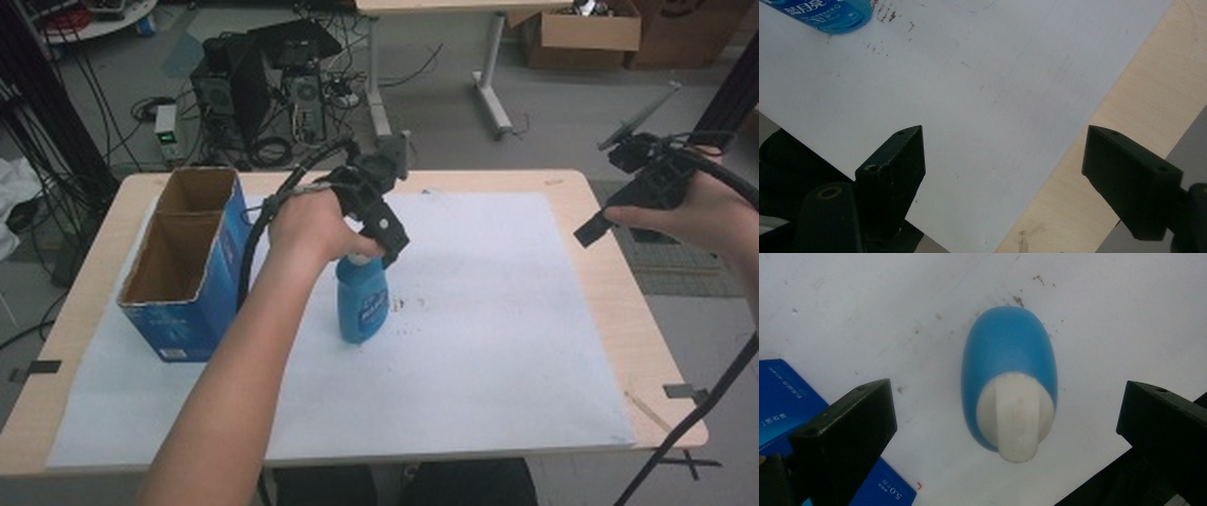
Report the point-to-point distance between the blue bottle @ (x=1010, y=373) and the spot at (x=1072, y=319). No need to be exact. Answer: 20 cm
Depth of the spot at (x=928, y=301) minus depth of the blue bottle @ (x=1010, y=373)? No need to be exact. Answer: 16 cm
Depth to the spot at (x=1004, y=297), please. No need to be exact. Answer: 27 cm
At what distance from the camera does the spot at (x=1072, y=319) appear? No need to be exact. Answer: 27 cm
